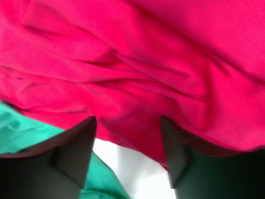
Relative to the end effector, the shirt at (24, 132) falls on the left.
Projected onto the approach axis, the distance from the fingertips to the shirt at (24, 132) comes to 0.031 m.
